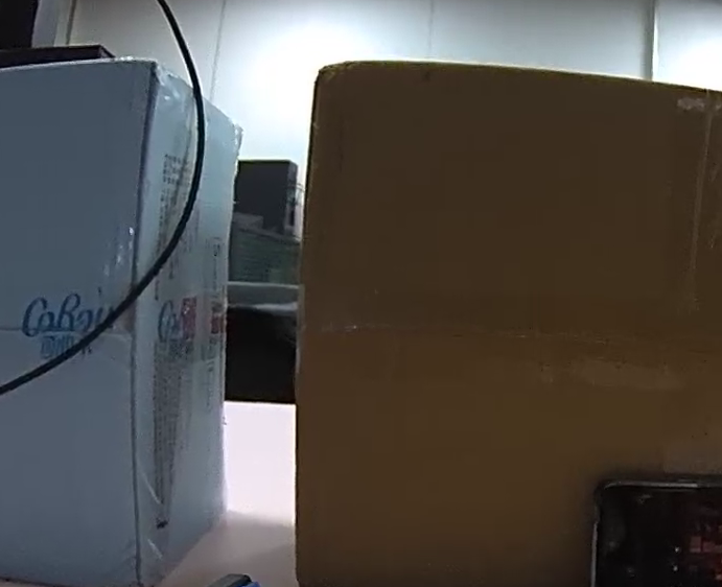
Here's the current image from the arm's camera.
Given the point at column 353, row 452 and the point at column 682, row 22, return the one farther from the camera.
Of the point at column 353, row 452 and the point at column 682, row 22, the camera is farther from the point at column 682, row 22.
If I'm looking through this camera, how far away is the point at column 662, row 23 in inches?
The distance from the camera to the point at column 662, row 23 comes out to 149.4 in.
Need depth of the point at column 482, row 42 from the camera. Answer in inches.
Along the camera's viewing axis, the point at column 482, row 42 is 165.0 in out.
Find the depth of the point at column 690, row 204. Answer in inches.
The distance between the lens and the point at column 690, row 204 is 14.3 in.
